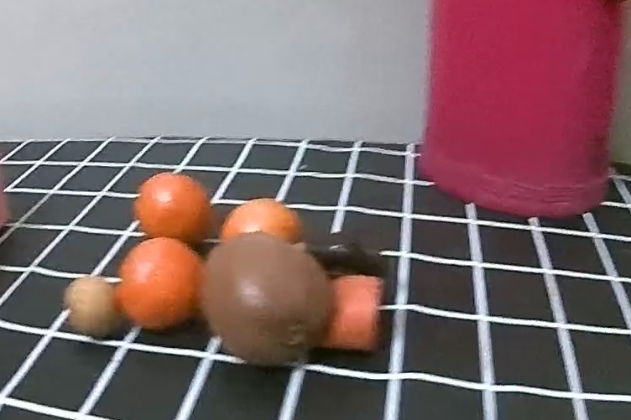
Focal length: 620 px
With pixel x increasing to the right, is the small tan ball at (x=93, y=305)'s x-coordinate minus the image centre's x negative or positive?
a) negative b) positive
a
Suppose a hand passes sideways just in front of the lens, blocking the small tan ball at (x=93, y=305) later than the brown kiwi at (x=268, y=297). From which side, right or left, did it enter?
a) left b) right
b
